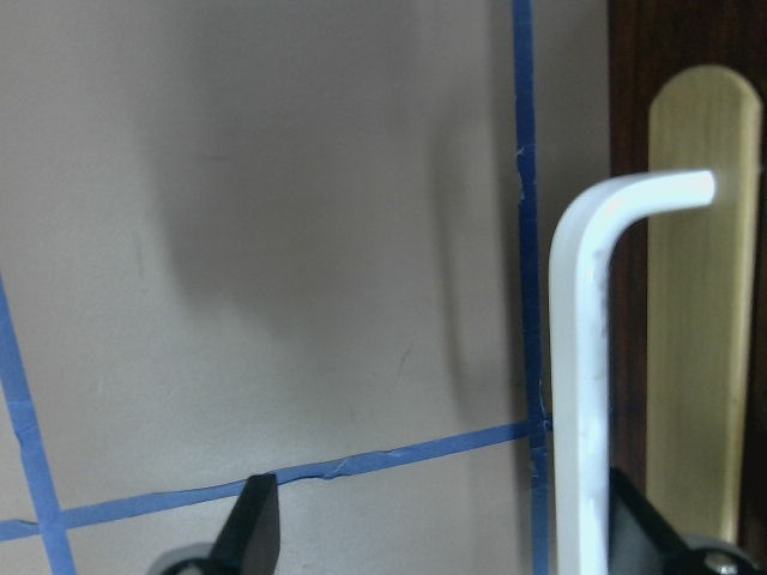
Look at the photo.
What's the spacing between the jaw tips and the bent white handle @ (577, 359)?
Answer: 57 millimeters
